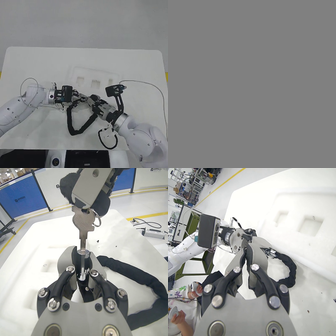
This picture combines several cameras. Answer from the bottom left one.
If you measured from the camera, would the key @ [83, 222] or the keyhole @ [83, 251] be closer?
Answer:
key
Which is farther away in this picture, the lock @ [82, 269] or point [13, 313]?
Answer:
point [13, 313]
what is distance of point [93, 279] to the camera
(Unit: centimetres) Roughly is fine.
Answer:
8
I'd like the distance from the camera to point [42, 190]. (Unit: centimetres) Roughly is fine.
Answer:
230
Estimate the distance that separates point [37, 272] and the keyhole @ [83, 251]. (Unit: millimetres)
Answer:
175
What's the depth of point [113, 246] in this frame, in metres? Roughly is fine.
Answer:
0.29
